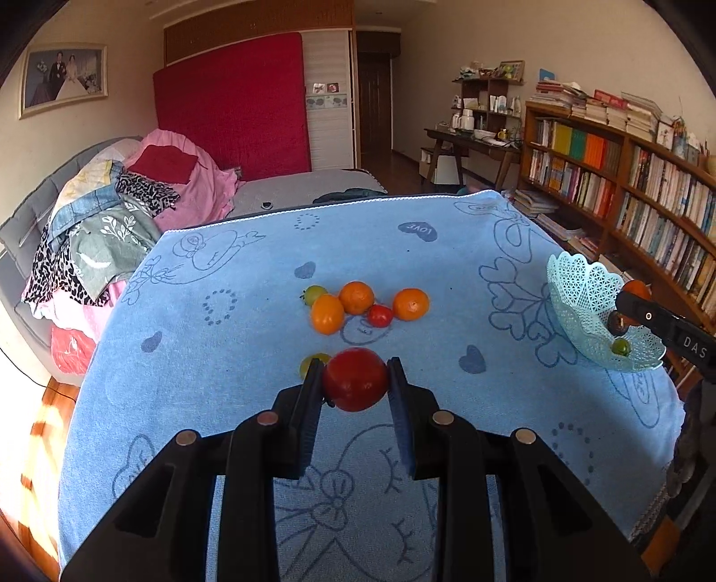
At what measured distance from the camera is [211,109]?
7.201 ft

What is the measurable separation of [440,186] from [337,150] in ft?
4.351

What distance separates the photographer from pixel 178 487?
1.67 inches

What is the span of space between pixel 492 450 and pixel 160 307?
40.8cm

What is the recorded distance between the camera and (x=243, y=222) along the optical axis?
20.55 inches

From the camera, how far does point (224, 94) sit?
6.989ft

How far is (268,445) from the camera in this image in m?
0.068

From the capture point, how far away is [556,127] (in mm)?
1142

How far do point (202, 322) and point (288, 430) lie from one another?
289 mm

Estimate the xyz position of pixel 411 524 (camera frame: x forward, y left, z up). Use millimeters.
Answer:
(151, -42, -172)

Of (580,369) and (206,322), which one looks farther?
(206,322)

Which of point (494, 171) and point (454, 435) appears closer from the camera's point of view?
point (454, 435)

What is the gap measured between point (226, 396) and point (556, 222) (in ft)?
6.166

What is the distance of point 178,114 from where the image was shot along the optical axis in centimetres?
213.1

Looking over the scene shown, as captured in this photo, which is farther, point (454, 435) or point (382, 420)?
point (382, 420)

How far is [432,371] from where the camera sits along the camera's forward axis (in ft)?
0.846

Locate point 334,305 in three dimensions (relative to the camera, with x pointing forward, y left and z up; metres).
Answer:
(0.291, 0.022, -0.010)
